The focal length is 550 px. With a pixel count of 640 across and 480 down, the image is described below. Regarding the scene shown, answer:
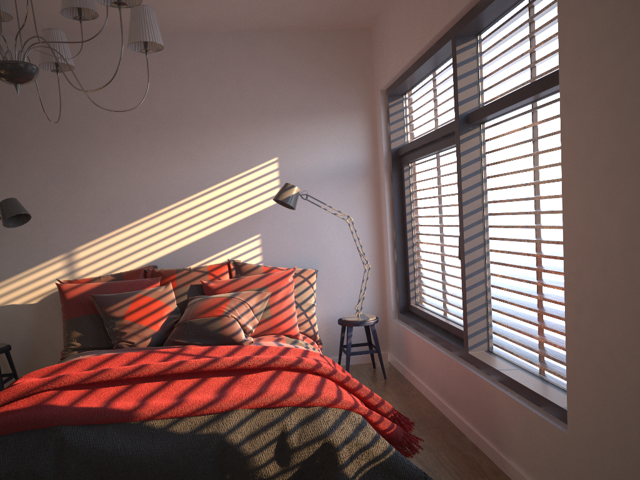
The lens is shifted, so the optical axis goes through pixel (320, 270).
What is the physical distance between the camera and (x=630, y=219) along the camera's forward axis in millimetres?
1737

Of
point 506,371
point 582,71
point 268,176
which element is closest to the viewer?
point 582,71

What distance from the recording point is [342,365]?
495 centimetres

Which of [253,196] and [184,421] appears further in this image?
[253,196]

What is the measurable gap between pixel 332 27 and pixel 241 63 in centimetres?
83

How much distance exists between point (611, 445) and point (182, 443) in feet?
5.70

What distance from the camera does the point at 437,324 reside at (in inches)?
158

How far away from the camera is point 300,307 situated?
437cm

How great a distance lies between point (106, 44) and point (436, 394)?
12.2 ft

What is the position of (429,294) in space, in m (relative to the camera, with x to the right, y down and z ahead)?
(0.85, 0.19, 4.30)

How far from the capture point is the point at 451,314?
385 centimetres

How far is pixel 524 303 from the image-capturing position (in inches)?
111

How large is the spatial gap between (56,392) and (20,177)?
98.2 inches

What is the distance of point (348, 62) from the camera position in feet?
15.6

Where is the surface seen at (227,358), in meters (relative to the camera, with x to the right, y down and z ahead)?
(-0.48, 0.45, 2.83)

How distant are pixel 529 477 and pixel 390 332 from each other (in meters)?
2.42

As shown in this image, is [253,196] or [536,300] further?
[253,196]

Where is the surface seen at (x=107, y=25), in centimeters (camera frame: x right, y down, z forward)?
(-164, -190, 428)

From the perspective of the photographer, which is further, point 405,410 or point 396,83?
point 396,83

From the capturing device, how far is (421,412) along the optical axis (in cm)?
366

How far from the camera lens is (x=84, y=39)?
4.45 meters

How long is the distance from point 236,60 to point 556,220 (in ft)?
10.4

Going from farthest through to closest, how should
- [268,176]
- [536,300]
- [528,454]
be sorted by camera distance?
[268,176] → [536,300] → [528,454]
